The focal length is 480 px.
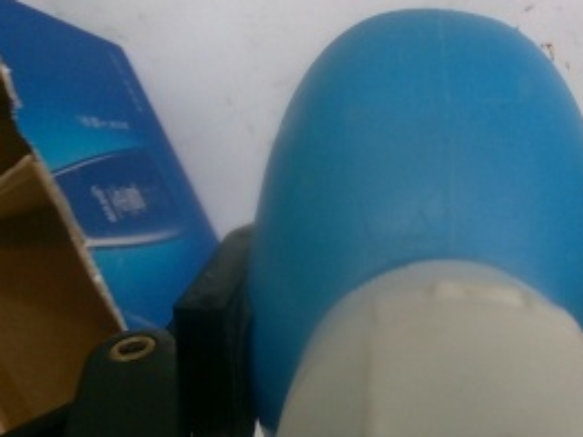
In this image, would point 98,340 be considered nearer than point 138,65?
Yes

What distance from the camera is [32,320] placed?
32.7 centimetres

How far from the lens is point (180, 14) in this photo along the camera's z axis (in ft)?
1.266

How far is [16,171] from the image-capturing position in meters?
0.245

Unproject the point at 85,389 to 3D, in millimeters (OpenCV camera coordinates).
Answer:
(-26, 22, 65)

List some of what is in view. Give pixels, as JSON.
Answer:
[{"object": "white cap", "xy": [466, 389]}]

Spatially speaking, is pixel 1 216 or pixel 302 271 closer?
pixel 302 271

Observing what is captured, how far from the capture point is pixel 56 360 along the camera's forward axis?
0.327 metres

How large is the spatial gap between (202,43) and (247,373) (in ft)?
1.147

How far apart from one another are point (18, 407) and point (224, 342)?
0.272m

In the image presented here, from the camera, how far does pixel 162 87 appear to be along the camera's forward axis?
15.62 inches

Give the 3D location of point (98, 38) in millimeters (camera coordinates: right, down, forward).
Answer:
(-136, -128, 366)

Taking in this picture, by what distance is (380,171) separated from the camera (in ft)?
0.240

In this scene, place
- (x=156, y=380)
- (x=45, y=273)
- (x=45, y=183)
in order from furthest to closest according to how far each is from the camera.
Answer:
(x=45, y=273)
(x=45, y=183)
(x=156, y=380)

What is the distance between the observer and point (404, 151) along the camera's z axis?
0.241 feet

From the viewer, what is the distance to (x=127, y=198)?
0.304 metres

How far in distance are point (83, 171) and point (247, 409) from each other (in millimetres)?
225

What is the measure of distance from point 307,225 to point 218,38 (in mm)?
342
